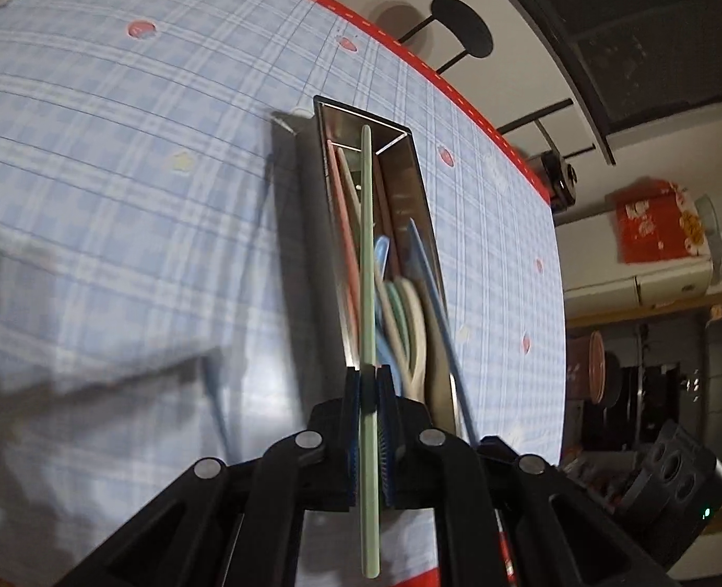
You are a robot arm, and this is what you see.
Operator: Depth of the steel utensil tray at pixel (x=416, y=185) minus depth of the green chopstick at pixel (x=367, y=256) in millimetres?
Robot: 98 millimetres.
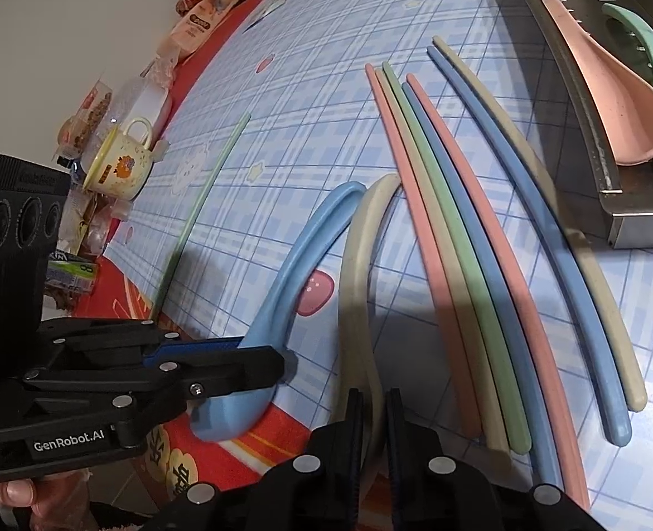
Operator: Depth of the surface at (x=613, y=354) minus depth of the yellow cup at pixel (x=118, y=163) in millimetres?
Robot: -315 millimetres.
